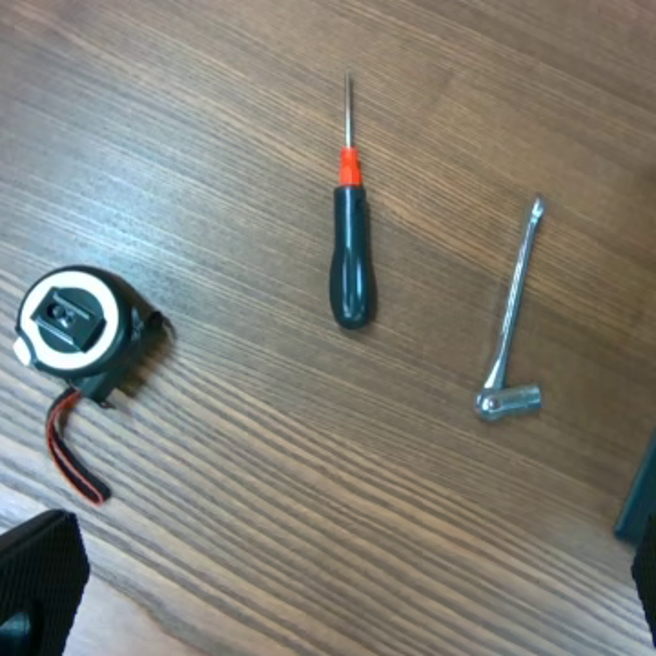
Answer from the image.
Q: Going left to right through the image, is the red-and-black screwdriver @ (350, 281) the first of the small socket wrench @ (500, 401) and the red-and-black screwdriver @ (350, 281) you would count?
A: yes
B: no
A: A: yes
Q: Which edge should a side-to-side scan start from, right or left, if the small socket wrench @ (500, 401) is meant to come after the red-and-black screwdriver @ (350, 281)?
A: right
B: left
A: B: left
